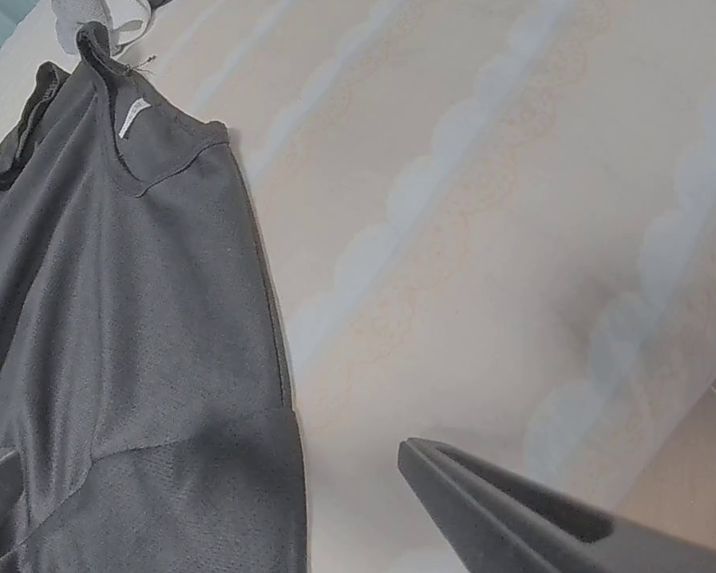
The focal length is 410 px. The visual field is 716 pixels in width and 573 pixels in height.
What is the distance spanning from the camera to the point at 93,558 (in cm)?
12.1

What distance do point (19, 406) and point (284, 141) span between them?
0.193 meters

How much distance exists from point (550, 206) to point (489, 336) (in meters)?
0.044

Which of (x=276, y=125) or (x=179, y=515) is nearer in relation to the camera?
(x=179, y=515)

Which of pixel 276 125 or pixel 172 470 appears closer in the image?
pixel 172 470

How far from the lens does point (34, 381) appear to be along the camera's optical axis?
0.167m

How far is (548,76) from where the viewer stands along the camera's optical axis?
0.145 meters

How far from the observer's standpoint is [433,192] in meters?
0.145

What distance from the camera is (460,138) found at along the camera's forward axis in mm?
149

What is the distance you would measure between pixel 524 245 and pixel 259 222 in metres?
0.099

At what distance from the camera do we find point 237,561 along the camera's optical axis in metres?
0.112

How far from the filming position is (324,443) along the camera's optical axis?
0.413 feet

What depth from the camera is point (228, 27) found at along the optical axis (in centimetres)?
23.8

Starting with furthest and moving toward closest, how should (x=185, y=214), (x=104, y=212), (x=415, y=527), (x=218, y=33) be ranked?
(x=218, y=33) → (x=104, y=212) → (x=185, y=214) → (x=415, y=527)

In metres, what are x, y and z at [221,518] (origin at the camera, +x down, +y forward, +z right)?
(0.074, 0.118, -0.038)

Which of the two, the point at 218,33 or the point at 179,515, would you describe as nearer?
the point at 179,515

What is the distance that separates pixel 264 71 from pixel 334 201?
10.3cm

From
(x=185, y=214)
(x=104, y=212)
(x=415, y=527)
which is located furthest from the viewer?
(x=104, y=212)

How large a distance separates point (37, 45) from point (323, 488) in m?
0.793

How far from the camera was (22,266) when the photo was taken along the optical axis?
20.9 centimetres

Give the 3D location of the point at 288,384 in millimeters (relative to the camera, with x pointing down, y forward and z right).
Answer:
(33, 136, -22)

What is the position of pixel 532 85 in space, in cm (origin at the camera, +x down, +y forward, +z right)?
(-7.0, 14.6, 6.8)

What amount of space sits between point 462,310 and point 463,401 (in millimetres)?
26
